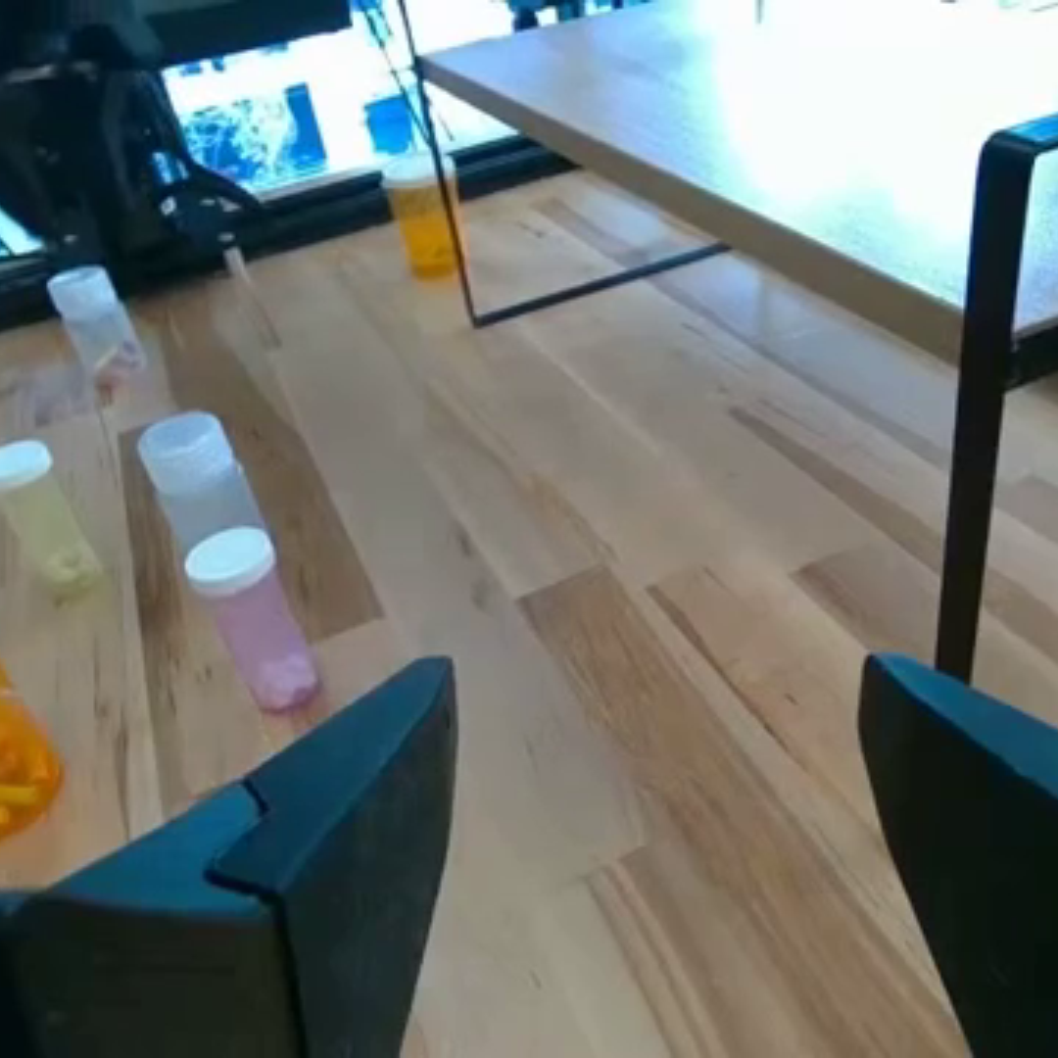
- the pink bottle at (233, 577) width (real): 21mm
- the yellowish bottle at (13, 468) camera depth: 363mm
